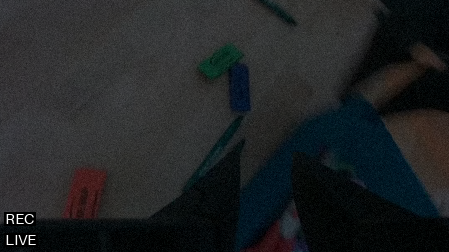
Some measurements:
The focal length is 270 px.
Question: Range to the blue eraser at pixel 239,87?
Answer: Close to 25.9 centimeters.

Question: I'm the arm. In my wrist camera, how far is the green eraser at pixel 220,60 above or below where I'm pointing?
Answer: Go 2.0 centimeters up.

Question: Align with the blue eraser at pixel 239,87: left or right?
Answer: It's left for the blue eraser at pixel 239,87.

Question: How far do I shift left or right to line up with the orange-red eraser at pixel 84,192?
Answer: Best guess: 11.9 centimeters to the left.

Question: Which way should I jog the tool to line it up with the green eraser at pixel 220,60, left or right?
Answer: Left, as far as I can tell.

